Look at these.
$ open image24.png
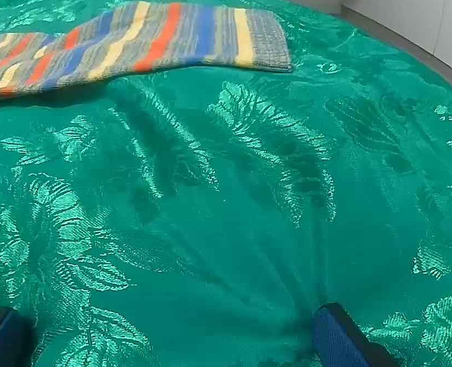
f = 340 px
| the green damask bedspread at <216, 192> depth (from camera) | 0.12 m |
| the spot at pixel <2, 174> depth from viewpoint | 0.13 m |
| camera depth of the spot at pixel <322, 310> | 0.09 m |
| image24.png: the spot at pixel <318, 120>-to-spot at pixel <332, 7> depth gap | 2.10 m |
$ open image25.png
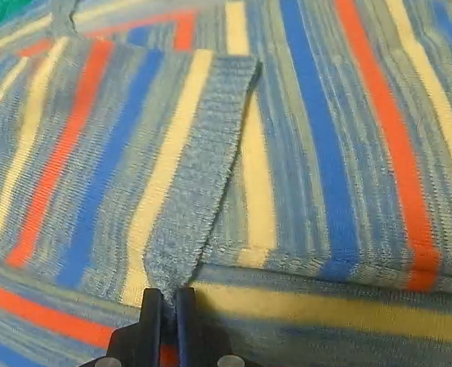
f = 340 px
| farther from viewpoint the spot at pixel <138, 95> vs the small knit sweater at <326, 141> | the spot at pixel <138, 95> |
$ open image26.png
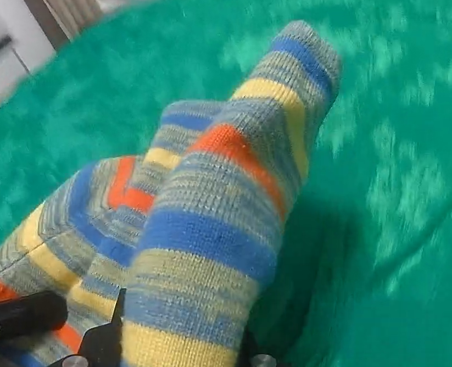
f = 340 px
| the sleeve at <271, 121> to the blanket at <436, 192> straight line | 0.16 m |
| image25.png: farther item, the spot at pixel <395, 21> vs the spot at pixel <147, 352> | the spot at pixel <395, 21> |
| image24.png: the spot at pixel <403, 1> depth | 1.74 m |
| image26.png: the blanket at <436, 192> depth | 0.20 m |
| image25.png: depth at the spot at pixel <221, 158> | 0.11 m |
